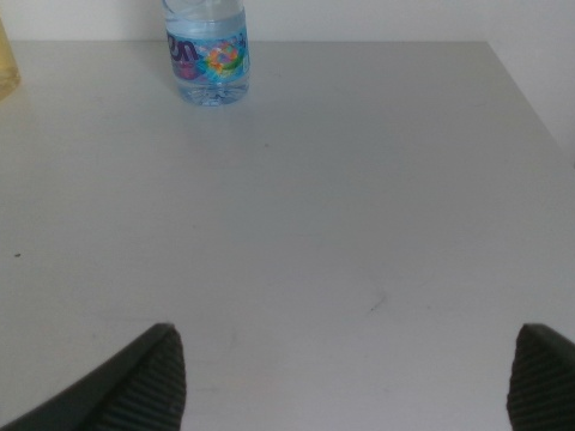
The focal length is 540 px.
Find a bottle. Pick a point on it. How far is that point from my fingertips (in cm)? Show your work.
Where the fingertips would meet: at (347, 364), depth ≈ 11.9 cm
Bottle: at (206, 29), depth ≈ 43.6 cm
Ahead = object depth − fingertip depth = 43.6 − 11.9 = 31.7 cm
Right of the fingertips ≈ -9.4 cm
Down from the fingertips ≈ -18.4 cm
Straight-line distance = √(ahead² + right² + down²) = √(31.7² + (-9.4)² + (-18.4)²) = 37.8 cm
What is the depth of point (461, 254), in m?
0.331
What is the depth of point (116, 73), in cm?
53.3
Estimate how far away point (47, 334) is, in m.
0.275
